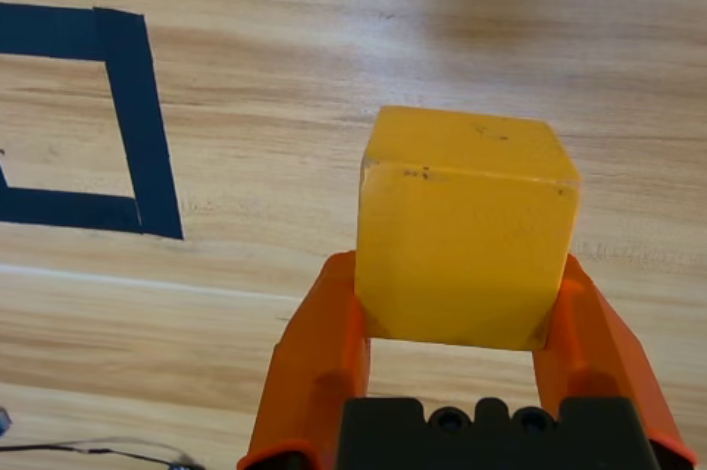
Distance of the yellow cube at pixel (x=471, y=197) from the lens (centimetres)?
Roughly 11.3 cm.
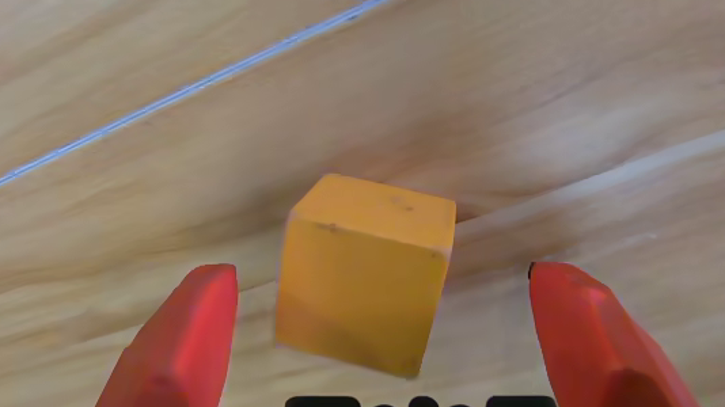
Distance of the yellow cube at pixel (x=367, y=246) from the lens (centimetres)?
Roughly 12.2 cm.
